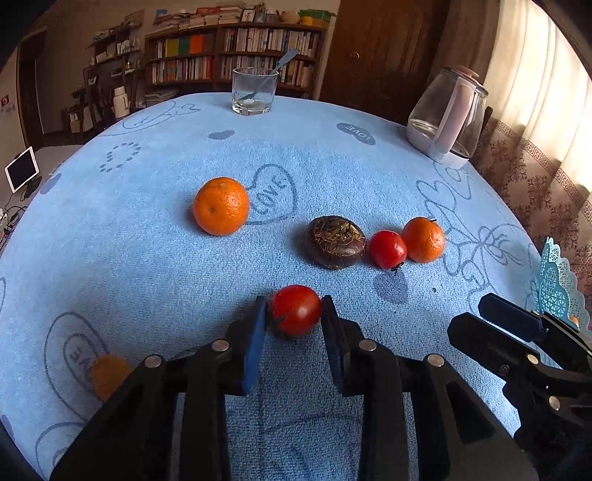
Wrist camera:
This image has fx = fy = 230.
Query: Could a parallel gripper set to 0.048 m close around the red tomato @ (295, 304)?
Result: Yes
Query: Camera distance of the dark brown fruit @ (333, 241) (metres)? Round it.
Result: That's 0.14 m.
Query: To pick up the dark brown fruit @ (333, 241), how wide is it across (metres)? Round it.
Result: Best guess: 0.04 m.
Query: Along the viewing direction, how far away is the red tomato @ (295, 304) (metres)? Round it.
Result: Roughly 0.11 m from the viewpoint.
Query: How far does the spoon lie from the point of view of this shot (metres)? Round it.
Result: Somewhere near 0.24 m.
